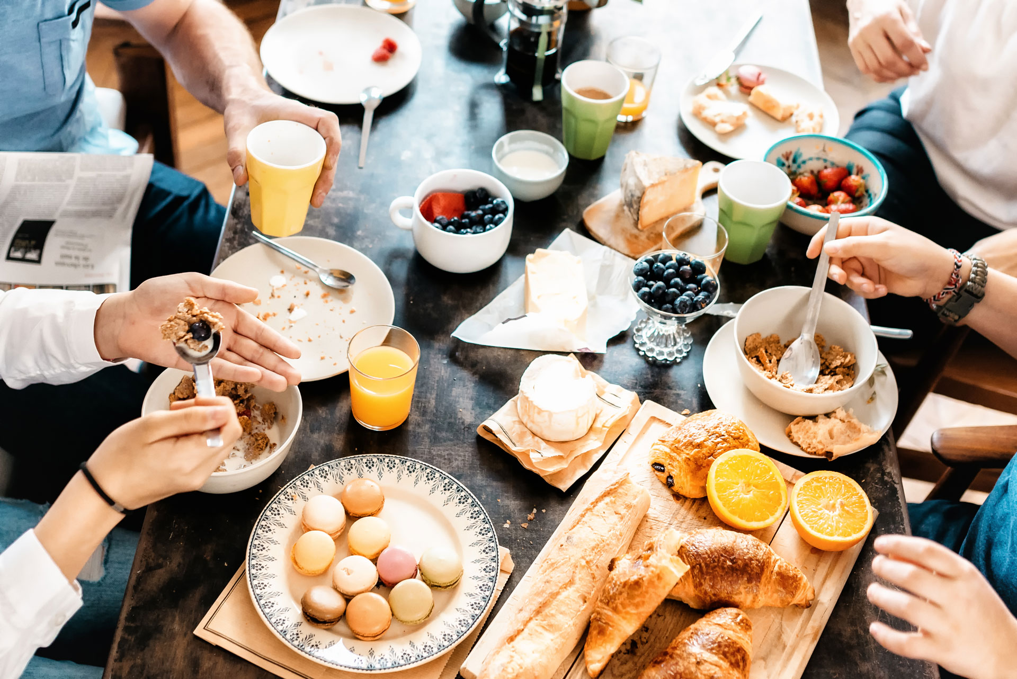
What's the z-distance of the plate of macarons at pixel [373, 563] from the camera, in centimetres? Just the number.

97.3

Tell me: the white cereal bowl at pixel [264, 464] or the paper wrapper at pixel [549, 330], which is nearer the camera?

white cereal bowl

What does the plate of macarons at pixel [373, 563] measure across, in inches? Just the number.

9.0

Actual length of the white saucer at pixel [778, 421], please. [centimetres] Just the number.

21.0

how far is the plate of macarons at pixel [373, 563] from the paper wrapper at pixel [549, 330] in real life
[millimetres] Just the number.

339

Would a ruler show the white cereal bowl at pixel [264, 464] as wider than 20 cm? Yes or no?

No.

